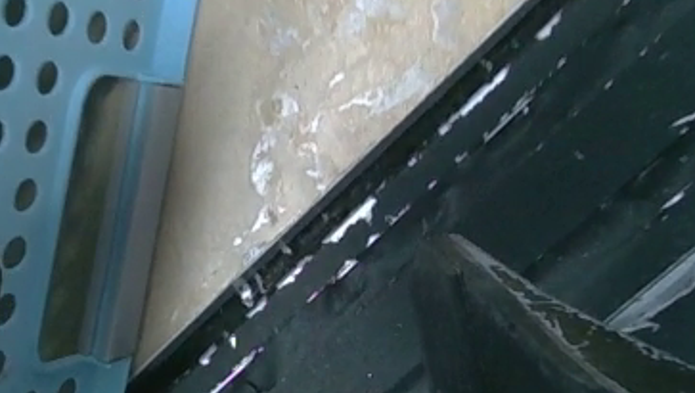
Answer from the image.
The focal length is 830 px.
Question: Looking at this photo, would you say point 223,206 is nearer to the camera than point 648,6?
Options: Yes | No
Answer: No

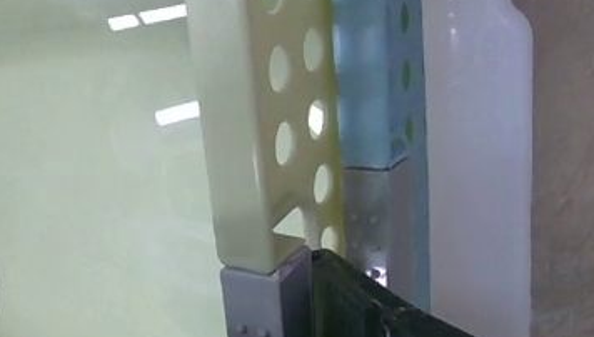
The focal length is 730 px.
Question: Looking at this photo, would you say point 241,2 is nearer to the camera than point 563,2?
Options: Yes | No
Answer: Yes

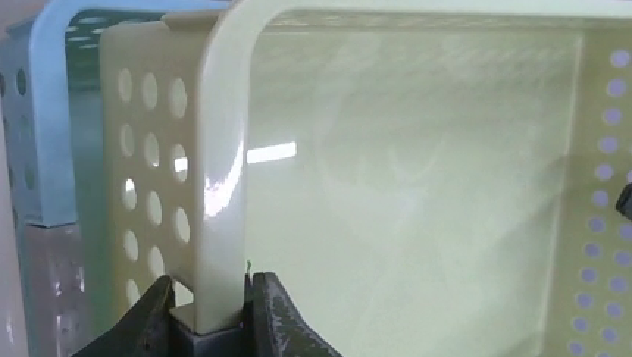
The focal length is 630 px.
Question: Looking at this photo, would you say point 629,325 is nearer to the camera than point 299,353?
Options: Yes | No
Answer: No

